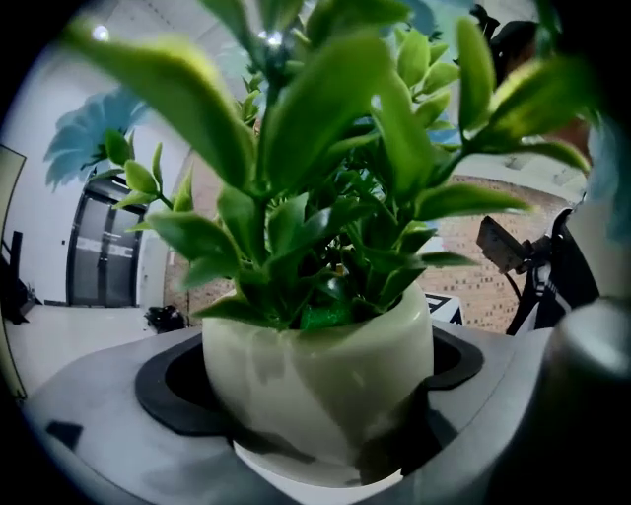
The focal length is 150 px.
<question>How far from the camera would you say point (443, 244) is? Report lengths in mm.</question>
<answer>About 1238 millimeters</answer>
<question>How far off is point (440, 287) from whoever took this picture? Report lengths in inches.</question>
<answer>About 46.7 inches</answer>
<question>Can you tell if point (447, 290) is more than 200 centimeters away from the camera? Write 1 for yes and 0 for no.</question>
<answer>0</answer>
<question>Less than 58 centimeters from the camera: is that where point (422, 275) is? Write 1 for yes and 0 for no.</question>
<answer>0</answer>
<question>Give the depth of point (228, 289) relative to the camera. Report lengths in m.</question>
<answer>About 1.879 meters</answer>
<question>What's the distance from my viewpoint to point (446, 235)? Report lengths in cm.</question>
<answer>About 123.9 centimeters</answer>
